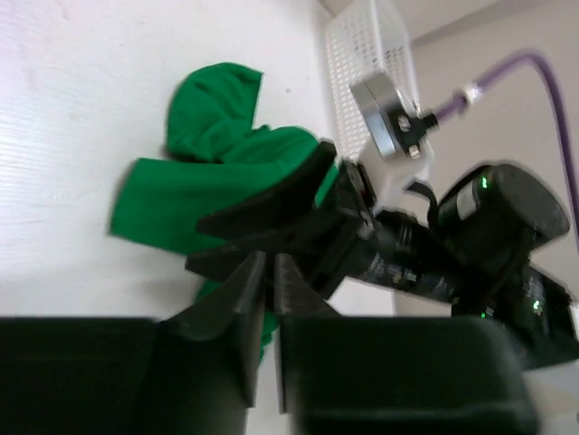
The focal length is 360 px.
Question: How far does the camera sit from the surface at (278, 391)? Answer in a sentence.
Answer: The estimated depth of the surface at (278, 391) from the camera is 41.3 cm.

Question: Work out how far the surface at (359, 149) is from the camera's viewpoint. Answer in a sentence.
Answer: The z-distance from the camera to the surface at (359, 149) is 61.9 cm.

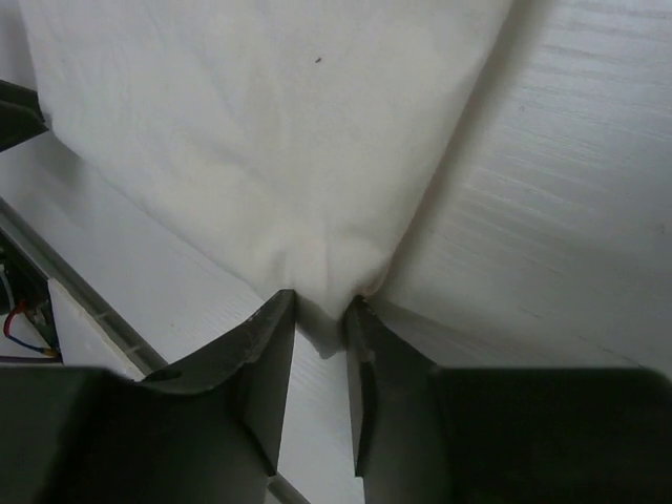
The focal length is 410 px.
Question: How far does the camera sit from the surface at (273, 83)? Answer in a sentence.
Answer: The estimated depth of the surface at (273, 83) from the camera is 13.8 cm.

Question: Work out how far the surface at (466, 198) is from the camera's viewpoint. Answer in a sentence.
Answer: The z-distance from the camera to the surface at (466, 198) is 11.3 cm.

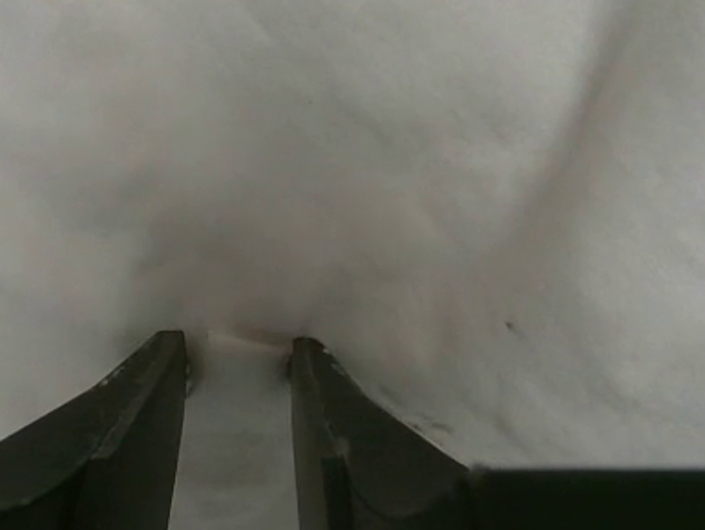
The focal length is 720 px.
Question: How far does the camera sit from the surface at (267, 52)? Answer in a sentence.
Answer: The estimated depth of the surface at (267, 52) from the camera is 12.7 cm.

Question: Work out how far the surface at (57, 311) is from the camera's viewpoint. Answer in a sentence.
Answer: The z-distance from the camera to the surface at (57, 311) is 13.9 cm.

